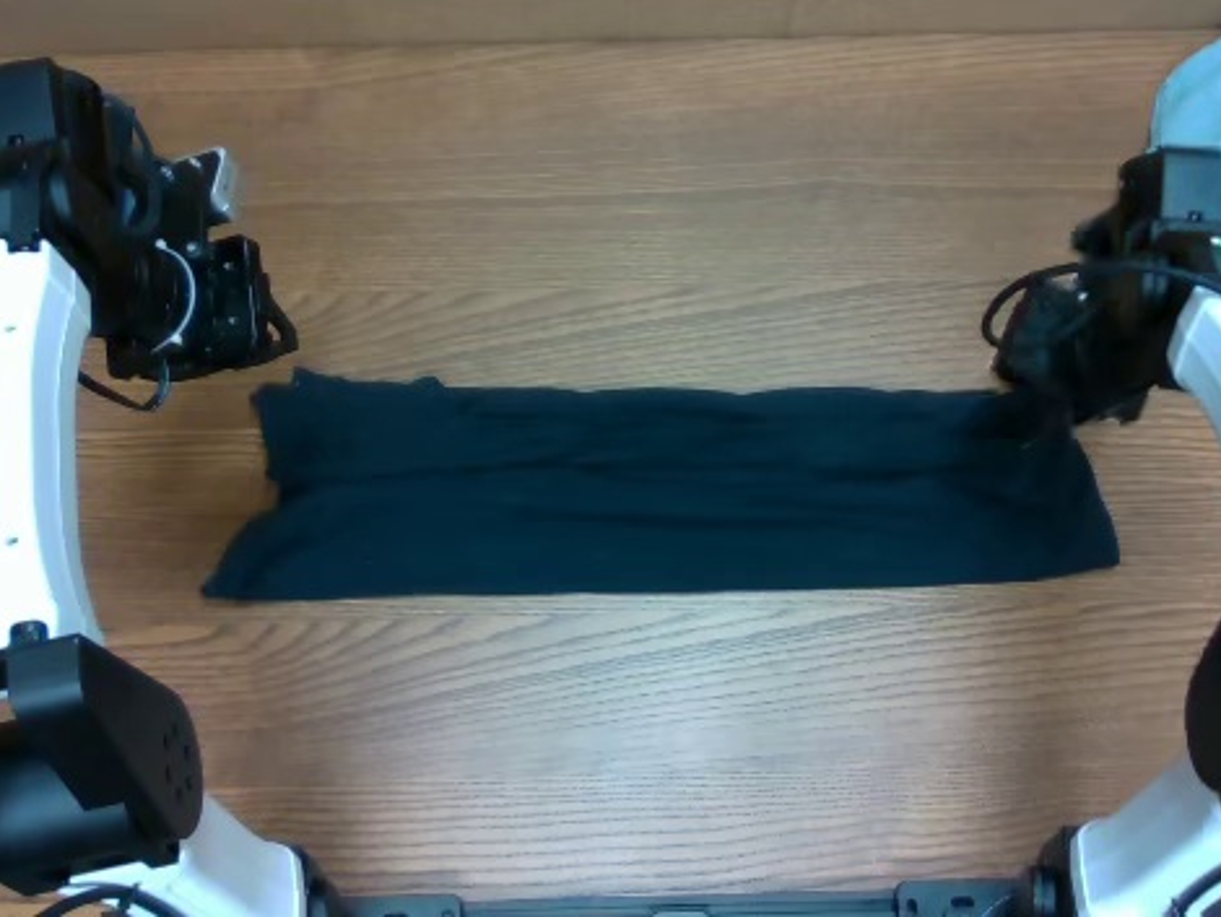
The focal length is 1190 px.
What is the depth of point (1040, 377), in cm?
78.5
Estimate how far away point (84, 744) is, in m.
0.425
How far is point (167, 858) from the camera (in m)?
0.488
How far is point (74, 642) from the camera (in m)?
0.418
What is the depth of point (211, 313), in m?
0.663
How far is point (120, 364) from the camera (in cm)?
68.7
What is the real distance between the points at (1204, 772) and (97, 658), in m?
0.447
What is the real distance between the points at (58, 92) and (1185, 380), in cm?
58.6
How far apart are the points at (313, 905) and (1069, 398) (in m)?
0.575
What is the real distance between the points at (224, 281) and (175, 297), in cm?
3.9
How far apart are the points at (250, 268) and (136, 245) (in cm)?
6.5
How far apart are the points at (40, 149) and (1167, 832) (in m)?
0.611
